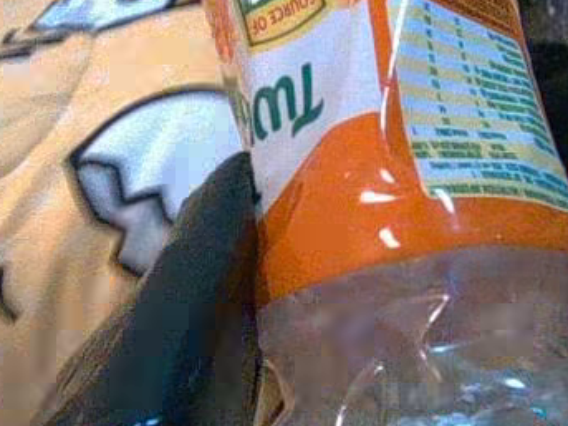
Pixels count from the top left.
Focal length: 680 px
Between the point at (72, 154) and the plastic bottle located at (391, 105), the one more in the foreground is the plastic bottle located at (391, 105).
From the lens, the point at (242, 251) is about 3 inches away.
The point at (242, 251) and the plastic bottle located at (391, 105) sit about 1 inch from each other.
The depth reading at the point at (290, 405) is 3 inches.
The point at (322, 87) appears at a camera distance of 3 inches.
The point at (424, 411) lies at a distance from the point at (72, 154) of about 11 inches.
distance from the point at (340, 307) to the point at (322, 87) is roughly 1 inch
